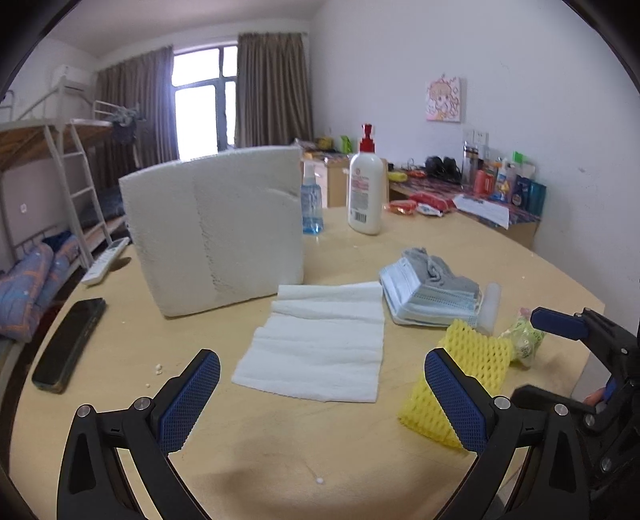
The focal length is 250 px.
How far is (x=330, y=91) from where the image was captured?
2369 mm

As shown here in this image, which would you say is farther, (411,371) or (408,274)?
(408,274)

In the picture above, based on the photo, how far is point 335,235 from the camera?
437mm

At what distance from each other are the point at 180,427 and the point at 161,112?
3864 millimetres

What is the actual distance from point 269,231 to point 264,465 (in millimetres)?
204

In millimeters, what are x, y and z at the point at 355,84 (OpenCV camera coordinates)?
(329, -1912, 1855)

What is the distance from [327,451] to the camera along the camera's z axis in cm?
13.2

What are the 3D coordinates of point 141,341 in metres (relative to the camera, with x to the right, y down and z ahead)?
(-0.194, 0.067, 0.207)

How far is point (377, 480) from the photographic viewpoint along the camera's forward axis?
0.112 meters

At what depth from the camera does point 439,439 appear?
5.01 inches

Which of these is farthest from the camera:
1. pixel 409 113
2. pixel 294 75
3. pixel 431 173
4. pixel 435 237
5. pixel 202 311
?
pixel 294 75

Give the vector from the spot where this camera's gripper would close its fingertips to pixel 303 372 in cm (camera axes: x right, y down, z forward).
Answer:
(-1.5, 4.1, 5.9)

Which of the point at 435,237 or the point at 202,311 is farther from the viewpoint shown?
the point at 435,237

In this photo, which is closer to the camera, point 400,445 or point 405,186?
point 400,445

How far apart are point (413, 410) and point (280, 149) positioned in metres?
0.239

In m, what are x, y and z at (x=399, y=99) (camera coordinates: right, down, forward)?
(0.577, -1.336, 1.415)

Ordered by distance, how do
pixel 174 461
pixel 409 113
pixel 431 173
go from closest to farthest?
pixel 174 461
pixel 431 173
pixel 409 113

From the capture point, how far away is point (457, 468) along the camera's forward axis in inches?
4.28

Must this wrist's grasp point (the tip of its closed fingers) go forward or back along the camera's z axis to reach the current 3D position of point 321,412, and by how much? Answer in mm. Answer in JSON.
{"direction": "forward", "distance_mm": 28}

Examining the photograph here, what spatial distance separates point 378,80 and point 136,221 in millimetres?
2205

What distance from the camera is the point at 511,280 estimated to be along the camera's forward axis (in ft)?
1.007

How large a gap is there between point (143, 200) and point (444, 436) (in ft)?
0.979

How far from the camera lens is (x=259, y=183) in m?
0.211

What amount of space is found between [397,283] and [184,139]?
12.490 feet

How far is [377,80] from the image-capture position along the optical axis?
1553 millimetres

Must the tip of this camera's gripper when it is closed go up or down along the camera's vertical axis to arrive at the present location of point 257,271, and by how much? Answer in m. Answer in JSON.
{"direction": "up", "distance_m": 0.043}

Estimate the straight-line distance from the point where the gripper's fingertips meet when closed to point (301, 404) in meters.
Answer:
0.069
